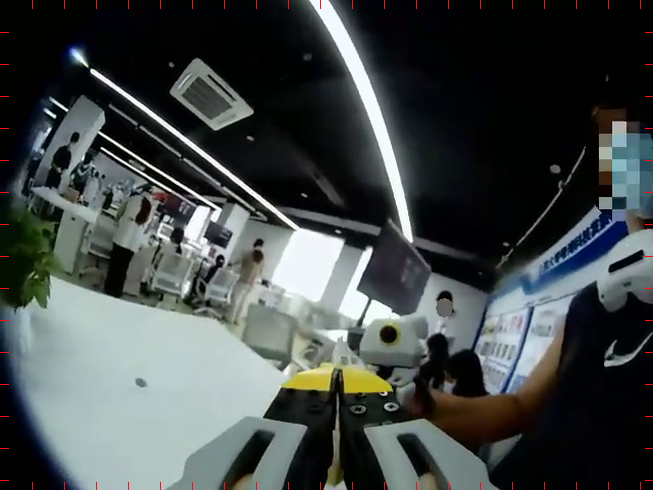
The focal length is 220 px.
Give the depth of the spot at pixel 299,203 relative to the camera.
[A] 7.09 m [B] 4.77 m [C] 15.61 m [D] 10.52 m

B

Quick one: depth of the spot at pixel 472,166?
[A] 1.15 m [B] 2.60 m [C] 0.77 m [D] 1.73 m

D

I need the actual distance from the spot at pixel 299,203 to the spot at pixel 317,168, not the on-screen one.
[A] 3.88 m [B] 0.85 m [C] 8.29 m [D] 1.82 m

D

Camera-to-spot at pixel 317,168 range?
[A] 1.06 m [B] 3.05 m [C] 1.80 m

B

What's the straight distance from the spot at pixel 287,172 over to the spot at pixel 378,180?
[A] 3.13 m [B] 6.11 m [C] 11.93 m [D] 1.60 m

D

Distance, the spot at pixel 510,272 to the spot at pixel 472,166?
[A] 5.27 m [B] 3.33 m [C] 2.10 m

C

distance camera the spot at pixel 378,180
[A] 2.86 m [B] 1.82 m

A

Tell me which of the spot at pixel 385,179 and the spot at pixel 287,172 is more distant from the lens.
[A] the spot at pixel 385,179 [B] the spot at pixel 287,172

B

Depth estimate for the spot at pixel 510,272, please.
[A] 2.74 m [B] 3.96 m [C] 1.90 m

A

